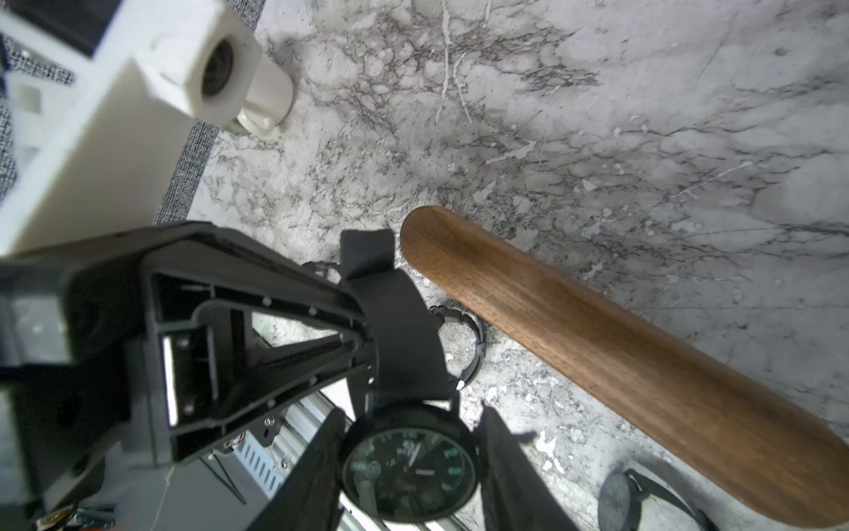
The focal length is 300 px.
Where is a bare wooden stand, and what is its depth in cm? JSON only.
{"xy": [762, 448], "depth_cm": 13.8}
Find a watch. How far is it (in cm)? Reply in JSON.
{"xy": [408, 454], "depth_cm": 8.2}
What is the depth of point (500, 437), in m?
0.079
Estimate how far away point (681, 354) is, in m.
0.154
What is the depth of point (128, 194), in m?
0.095
